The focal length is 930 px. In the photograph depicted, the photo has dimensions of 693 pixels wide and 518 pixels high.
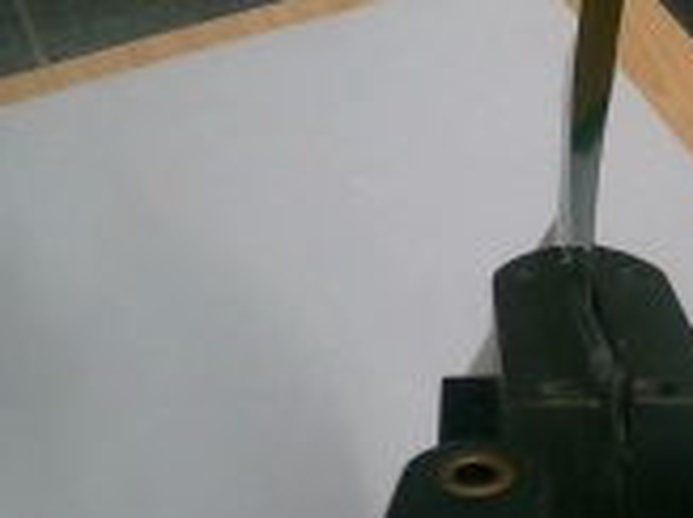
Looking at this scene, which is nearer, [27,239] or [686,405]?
[686,405]

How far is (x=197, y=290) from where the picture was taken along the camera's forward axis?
0.39 metres

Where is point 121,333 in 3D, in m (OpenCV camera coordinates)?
(-0.087, 0.030, 0.385)

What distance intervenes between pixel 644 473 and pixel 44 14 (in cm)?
142.8

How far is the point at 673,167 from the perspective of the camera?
414mm

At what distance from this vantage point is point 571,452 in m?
0.08

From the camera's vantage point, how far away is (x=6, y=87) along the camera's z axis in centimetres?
47.4

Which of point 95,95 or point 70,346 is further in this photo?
point 95,95

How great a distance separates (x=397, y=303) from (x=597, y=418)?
305 mm

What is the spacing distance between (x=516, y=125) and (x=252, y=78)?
13.0cm

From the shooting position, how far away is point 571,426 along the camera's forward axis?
0.08 metres

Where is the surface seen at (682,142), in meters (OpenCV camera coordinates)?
(0.160, -0.056, 0.422)

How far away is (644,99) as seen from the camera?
43.9cm

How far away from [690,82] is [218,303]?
0.27 m

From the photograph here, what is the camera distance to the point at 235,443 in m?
0.35

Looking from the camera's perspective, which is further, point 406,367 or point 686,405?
point 406,367

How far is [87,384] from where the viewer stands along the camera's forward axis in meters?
0.37
